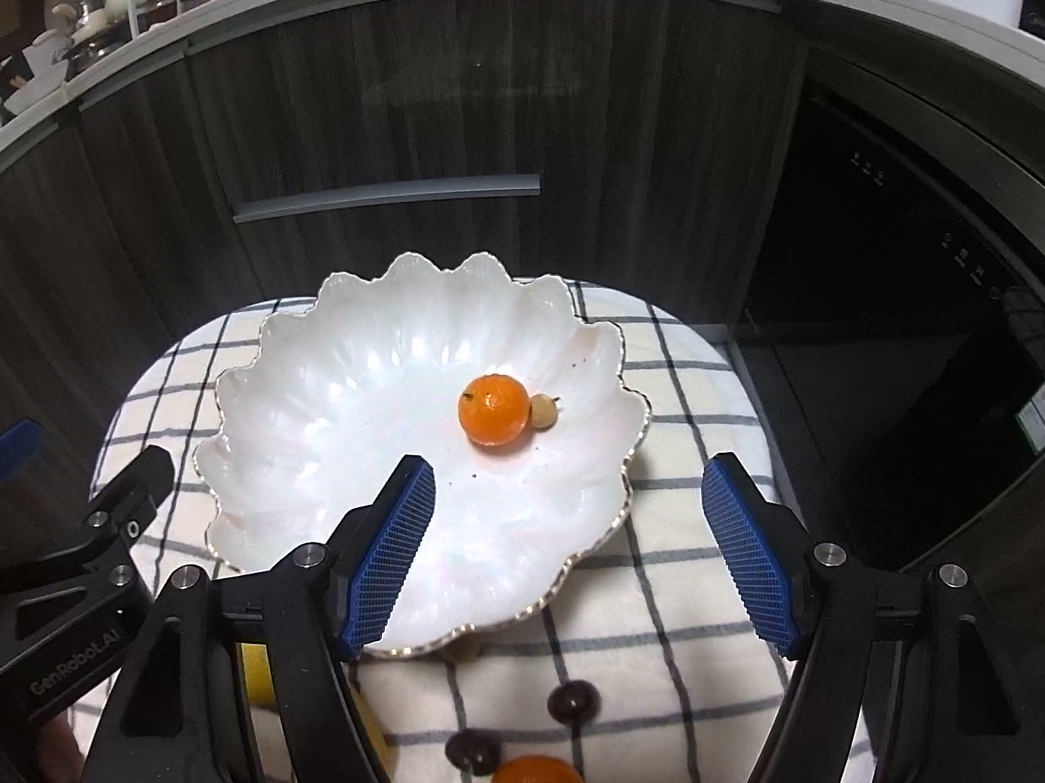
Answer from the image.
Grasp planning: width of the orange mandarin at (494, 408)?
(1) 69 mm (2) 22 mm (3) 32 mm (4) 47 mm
(4) 47 mm
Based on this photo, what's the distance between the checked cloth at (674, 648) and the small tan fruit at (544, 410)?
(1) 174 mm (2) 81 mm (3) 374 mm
(1) 174 mm
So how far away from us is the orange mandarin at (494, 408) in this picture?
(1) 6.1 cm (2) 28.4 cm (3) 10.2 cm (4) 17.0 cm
(2) 28.4 cm
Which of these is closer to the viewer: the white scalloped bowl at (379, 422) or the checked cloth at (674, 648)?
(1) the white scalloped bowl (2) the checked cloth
(2) the checked cloth
